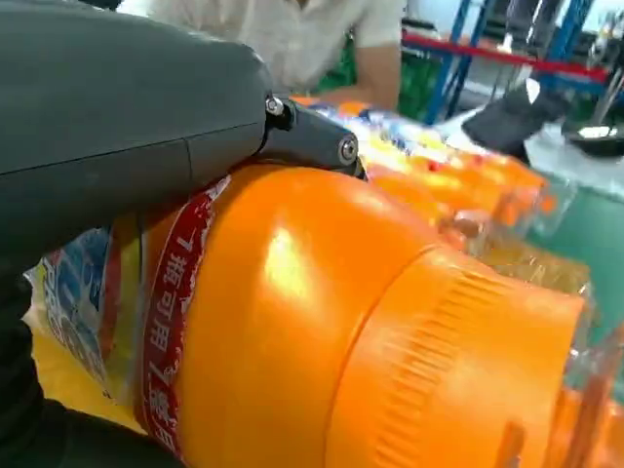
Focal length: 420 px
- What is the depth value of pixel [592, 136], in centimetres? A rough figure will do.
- 80 cm
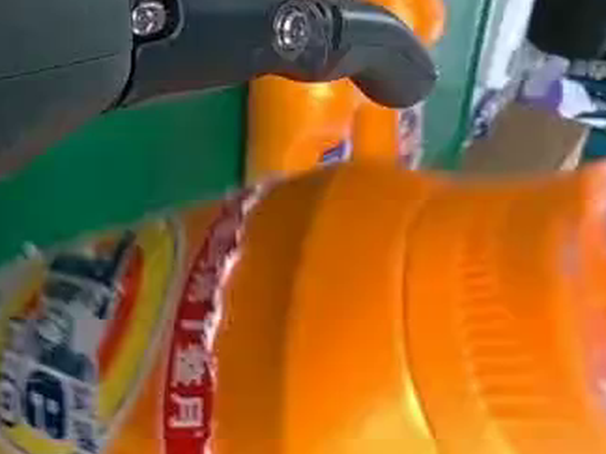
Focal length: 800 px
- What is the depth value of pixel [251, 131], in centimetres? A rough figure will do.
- 49 cm
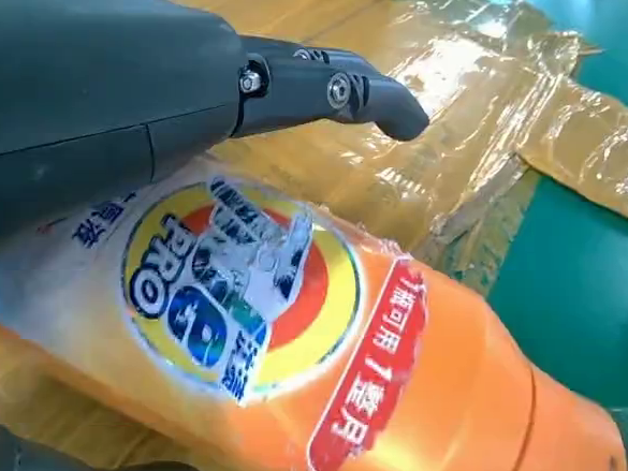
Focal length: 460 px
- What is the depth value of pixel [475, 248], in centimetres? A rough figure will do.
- 20 cm
